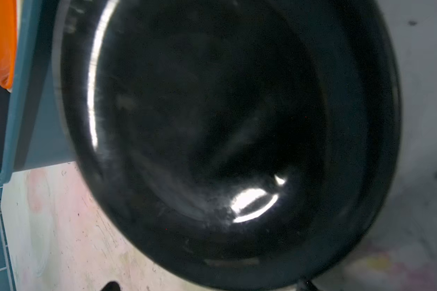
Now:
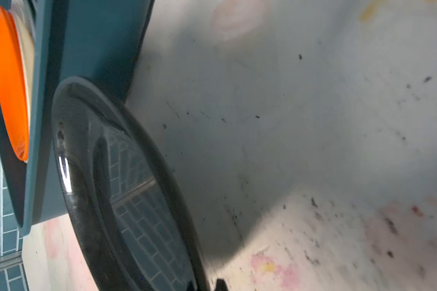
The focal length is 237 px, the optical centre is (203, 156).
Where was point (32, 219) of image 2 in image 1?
[14, 164]
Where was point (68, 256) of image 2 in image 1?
[55, 212]
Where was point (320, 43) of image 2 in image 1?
out of view
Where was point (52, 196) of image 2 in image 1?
[45, 133]
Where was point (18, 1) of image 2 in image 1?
out of view
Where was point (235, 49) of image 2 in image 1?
out of view
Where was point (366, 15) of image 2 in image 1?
out of view
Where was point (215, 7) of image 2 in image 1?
out of view
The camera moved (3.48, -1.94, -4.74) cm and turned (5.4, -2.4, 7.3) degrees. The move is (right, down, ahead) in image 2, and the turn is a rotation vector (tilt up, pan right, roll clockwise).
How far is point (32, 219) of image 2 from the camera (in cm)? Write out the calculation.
Match in image 1: (14, 164)
Lens distortion: small
Corrected for the turn = (14, 164) rotated by (-5.4, 2.4, -7.3) degrees = (31, 209)
Parallax in y = 209 − 219 = -10 px
Pixels from centre = 209 − 156 = 53 px
Depth = (focal length × move down − pixels from centre × move ahead) / parallax = (237 × (-1.94) − 53 × (-4.74)) / (-10) = (-459.78 − (-251.22)) / (-10) = -208.56 / (-10) = 20.9 cm
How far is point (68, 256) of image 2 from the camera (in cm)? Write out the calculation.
Match in image 1: (55, 212)
Lens distortion: small, but non-square pixels can throw off triangulation
Depth ≈ 39.5 cm
